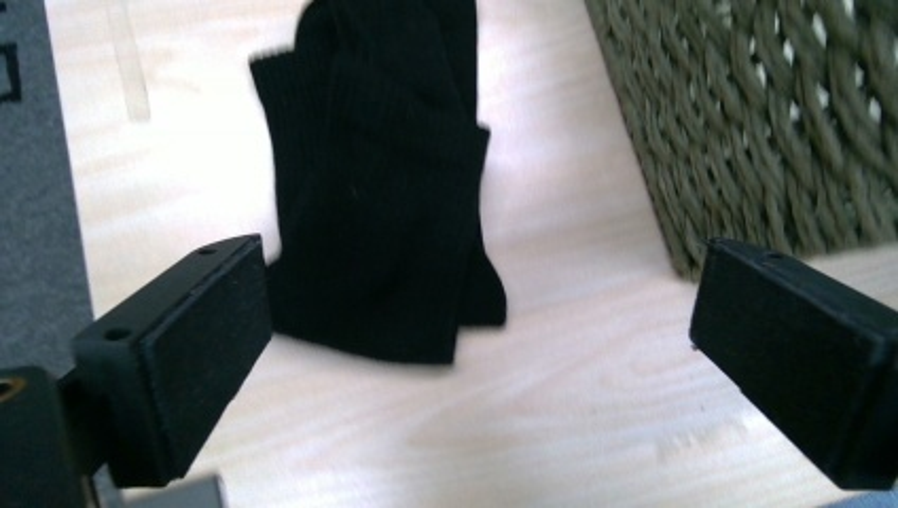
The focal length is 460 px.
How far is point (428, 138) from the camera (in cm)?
20.1
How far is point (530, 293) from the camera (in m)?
0.19
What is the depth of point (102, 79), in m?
0.20
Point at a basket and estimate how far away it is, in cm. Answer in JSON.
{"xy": [742, 117], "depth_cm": 14.2}
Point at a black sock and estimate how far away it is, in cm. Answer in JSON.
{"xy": [378, 180], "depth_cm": 19.8}
